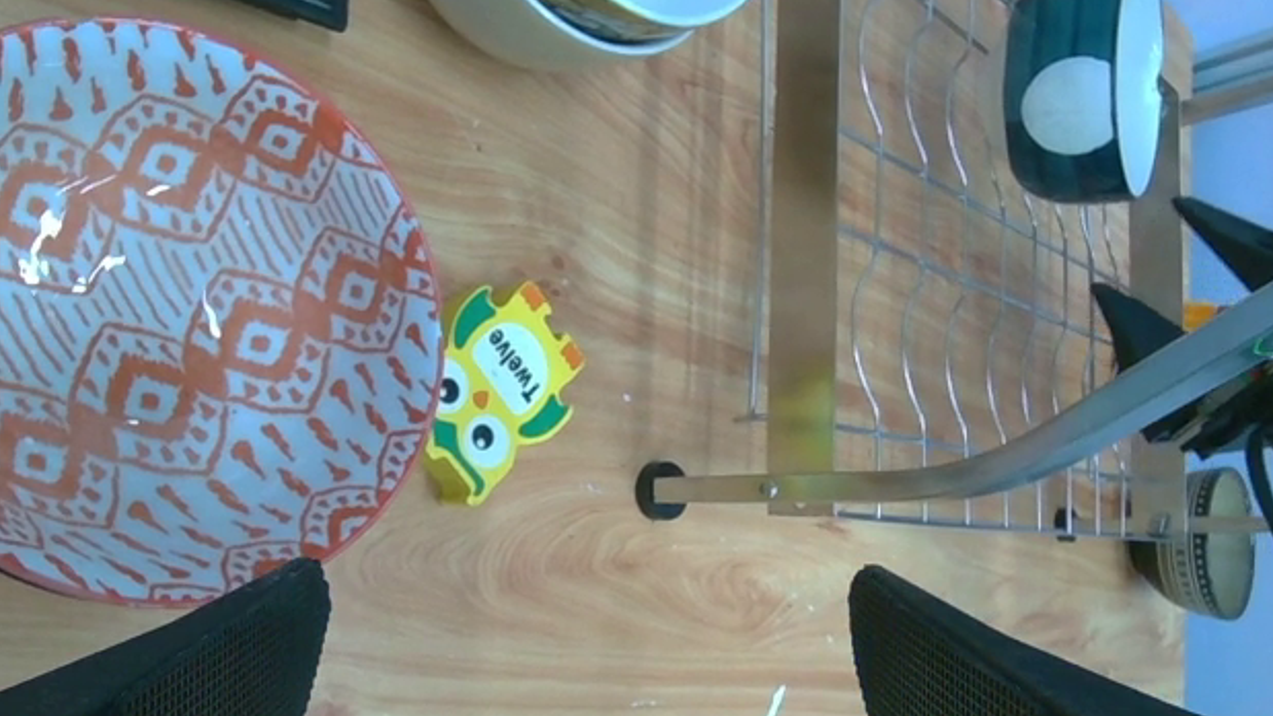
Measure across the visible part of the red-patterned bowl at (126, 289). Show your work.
Actual span ≈ 11.4 cm
Edge pixels: (127, 19), (127, 601)
Span in pixels = 601 - 19 = 582 px
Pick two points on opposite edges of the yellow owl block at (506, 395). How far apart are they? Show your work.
Actual span ≈ 7.1 cm
Edge pixels: (490, 492), (525, 283)
Span in pixels = √((525 - 490)² + (492 - 283)²) = 212 px
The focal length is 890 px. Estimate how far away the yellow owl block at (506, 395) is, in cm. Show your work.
Depth = focal length · actual span / span in pixels = 890 · 7.1 / 212 = 29.8 cm
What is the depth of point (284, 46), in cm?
26.3
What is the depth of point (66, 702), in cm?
8.3
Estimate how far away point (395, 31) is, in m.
0.287
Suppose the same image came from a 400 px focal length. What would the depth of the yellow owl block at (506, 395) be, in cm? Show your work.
Depth = focal length · actual span / span in pixels = 400 · 7.1 / 212 = 13.4 cm
